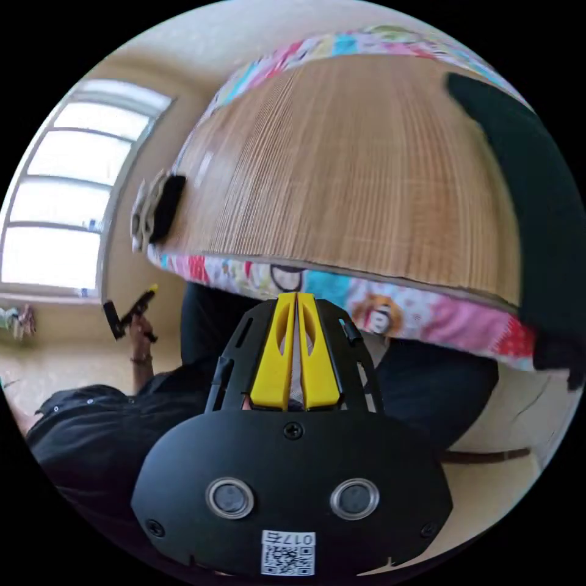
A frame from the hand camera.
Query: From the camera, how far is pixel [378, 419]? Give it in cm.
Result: Pixel [378, 419] is at a depth of 4.4 cm.
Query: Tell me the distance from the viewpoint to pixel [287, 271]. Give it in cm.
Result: Pixel [287, 271] sits 24.4 cm from the camera.
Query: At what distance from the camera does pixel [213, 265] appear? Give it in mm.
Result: The range from the camera to pixel [213, 265] is 339 mm.
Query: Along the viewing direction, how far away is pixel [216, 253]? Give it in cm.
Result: The range from the camera to pixel [216, 253] is 33.2 cm.
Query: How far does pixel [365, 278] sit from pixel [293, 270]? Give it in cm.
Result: The actual distance between pixel [293, 270] and pixel [365, 278] is close to 9.9 cm.
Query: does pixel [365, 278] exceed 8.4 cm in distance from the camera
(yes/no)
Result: yes
